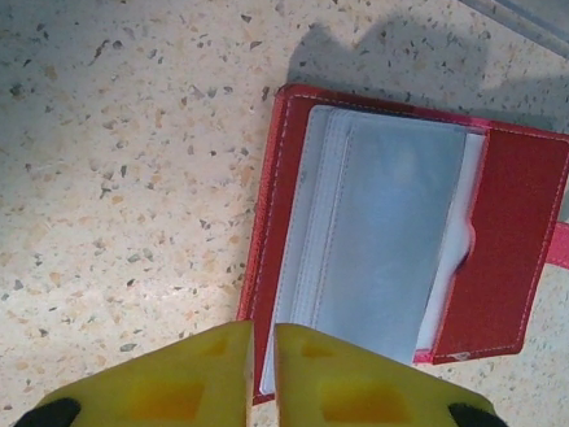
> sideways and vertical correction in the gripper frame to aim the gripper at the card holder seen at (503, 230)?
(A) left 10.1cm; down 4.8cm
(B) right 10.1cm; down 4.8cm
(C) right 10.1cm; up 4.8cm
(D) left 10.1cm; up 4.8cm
(B) right 10.1cm; down 4.8cm
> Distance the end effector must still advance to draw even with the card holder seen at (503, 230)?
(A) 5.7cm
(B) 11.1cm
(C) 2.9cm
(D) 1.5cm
(B) 11.1cm
